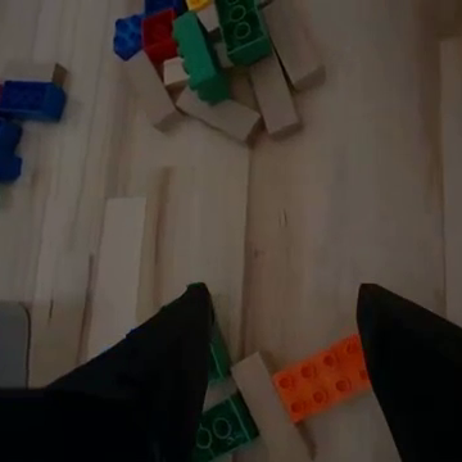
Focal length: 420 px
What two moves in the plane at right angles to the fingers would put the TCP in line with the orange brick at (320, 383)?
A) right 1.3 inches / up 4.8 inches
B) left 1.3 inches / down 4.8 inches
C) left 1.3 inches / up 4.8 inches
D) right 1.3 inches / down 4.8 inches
D
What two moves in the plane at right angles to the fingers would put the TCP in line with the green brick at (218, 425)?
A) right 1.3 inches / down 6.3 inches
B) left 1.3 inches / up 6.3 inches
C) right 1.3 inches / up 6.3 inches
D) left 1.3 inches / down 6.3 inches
D
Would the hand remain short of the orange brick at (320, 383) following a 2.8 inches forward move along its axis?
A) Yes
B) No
A
